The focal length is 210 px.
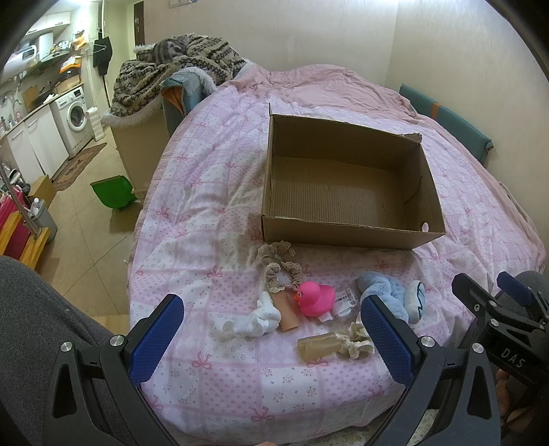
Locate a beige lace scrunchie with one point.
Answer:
(280, 266)

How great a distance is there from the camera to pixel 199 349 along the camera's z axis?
20.8 centimetres

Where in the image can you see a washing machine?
(76, 113)

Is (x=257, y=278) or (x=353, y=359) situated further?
(x=257, y=278)

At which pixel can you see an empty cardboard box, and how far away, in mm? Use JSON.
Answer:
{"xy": [347, 237], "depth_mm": 283}

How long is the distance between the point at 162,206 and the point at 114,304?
67.8 cm

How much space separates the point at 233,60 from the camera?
2.637 feet

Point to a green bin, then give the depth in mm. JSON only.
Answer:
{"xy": [112, 190], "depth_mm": 883}

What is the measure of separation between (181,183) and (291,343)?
0.34 meters

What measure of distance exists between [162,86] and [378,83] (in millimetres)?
1914

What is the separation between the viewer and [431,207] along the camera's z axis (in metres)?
0.28

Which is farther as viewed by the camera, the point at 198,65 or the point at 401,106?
the point at 401,106

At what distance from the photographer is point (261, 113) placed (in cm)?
65.9

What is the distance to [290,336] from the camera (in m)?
0.23

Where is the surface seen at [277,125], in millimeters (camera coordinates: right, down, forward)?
(9, -179, 318)

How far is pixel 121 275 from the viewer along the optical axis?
2.541 ft

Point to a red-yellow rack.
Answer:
(14, 220)

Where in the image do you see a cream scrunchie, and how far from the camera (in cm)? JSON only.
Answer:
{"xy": [355, 343], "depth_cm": 20.3}

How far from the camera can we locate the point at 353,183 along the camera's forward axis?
0.38 m

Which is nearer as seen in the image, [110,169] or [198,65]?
[198,65]

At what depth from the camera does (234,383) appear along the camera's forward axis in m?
0.18

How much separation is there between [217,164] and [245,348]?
1.192 ft

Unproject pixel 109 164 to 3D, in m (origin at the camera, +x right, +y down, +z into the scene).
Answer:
(-1.436, -0.607, 1.382)
